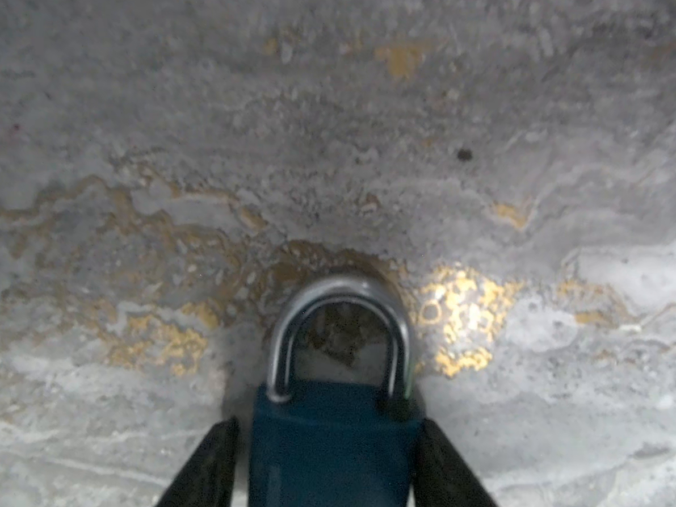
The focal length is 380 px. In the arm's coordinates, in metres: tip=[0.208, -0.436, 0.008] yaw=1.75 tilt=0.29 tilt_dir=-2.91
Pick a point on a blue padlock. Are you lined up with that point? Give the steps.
Blue padlock: pixel (332, 433)
Spot straight below the gripper: (321, 449)
Offset right in the picture ≈ 0.002 m
Offset up in the picture ≈ 0.013 m
Picture right, in the arm's axes = (cos(yaw), sin(yaw)) = (cos(1.75), sin(1.75)) = (-0.178, 0.984)
Picture up, in the arm's axes = (-sin(yaw), cos(yaw)) = (-0.984, -0.178)
Move = offset right · picture right + offset up · picture up = 0.002 · (-0.178, 0.984) + 0.013 · (-0.984, -0.178) = (-0.013, 0.000) m
Target = tip + move = (0.208, -0.436) + (-0.013, 0.000) = (0.195, -0.436) m
Length of the move = √((-0.013)² + 0.000²) = 0.013 m
Lined up (within 0.02 m)? 0.013 < 0.02, so yes
